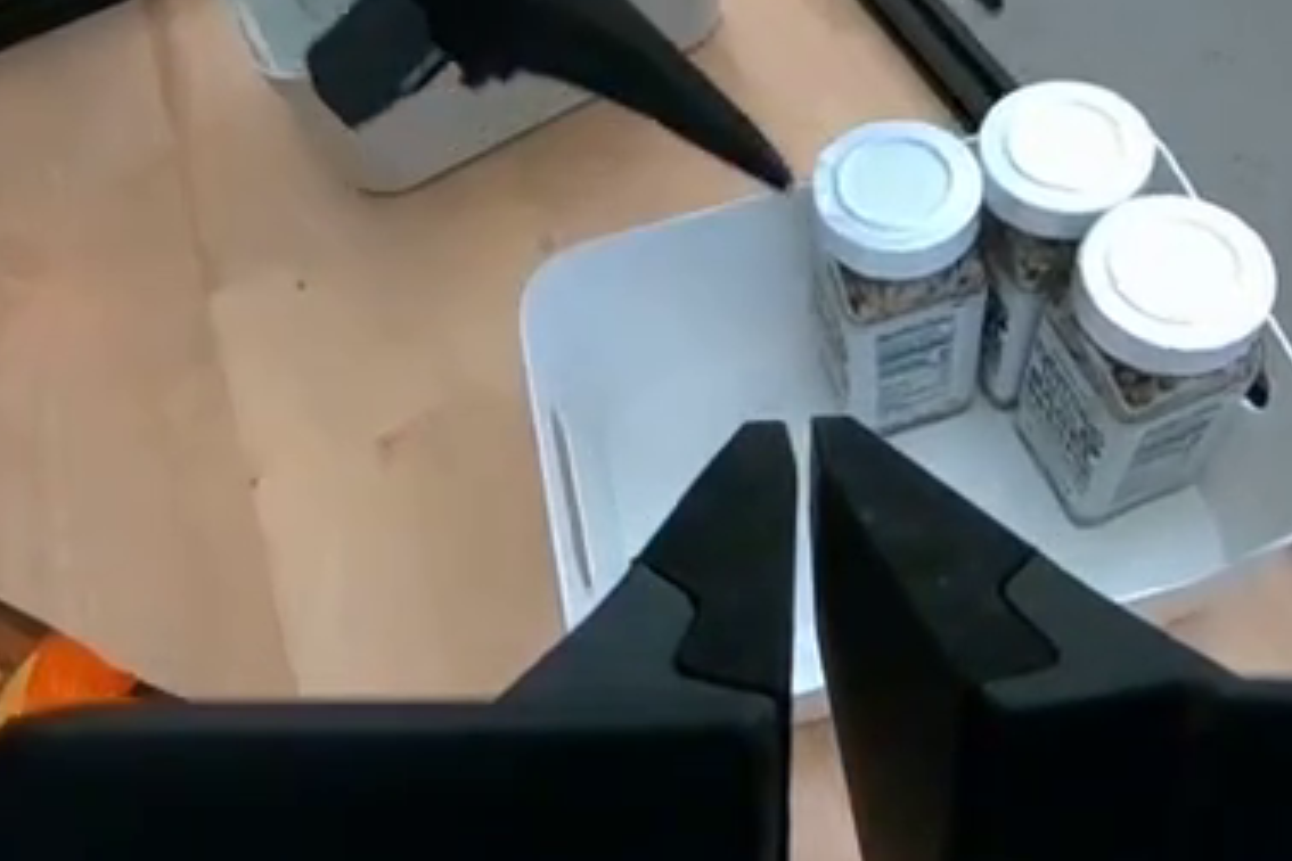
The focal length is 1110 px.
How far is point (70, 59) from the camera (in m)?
0.547
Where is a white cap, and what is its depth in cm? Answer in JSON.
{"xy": [1174, 288], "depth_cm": 26.0}
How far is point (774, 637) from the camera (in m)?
0.065
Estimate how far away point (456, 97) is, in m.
0.431
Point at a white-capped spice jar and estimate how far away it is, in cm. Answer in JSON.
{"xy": [1143, 363], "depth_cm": 26.1}
